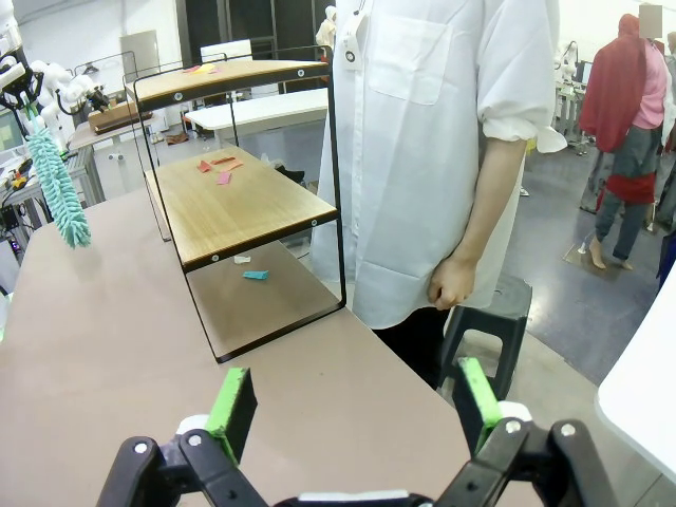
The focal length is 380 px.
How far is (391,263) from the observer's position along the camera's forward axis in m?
0.708

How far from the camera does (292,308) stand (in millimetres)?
574

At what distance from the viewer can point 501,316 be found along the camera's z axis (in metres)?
1.155

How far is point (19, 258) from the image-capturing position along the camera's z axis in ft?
6.336

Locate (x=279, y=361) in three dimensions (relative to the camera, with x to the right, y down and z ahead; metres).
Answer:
(-0.078, 0.130, 0.487)

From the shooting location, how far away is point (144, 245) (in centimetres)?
75.8

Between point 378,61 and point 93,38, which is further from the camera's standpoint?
point 93,38

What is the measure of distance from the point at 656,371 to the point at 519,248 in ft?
6.081

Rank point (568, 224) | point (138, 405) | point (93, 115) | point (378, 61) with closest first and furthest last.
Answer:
point (138, 405) → point (378, 61) → point (93, 115) → point (568, 224)

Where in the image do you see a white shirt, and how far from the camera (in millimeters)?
(423,158), 592 millimeters

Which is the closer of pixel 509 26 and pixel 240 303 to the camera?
pixel 509 26

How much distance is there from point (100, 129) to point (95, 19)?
15.887ft

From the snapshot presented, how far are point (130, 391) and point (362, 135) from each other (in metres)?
0.551

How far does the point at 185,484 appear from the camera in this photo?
0.305ft

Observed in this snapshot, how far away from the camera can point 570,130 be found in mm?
3764

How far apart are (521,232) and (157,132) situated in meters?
5.556

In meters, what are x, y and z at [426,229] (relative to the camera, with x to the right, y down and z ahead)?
(0.152, -0.058, 0.645)

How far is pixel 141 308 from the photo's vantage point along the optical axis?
0.583m
